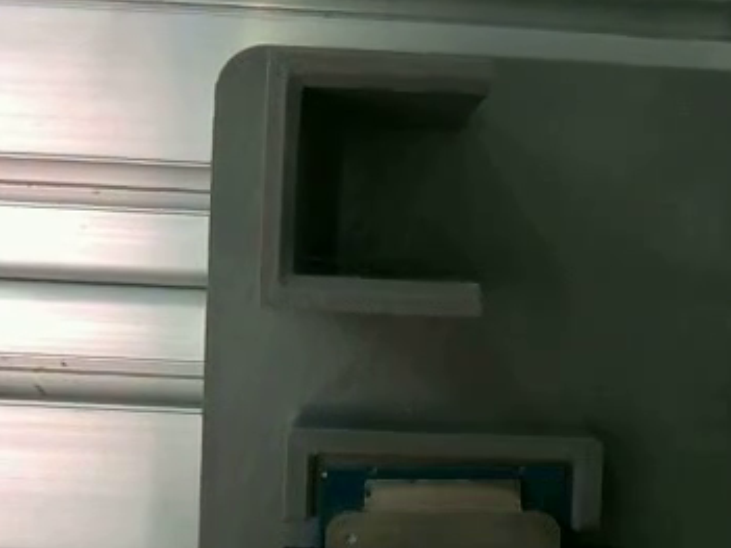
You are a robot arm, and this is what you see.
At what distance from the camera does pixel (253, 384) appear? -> ~6.3 inches
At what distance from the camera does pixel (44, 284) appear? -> ~6.6 inches
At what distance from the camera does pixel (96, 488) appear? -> ~6.6 inches
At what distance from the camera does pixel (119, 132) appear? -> ~6.5 inches
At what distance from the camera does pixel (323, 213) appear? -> ~6.1 inches
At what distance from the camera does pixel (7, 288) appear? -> ~6.6 inches
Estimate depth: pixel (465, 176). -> ~6.3 inches
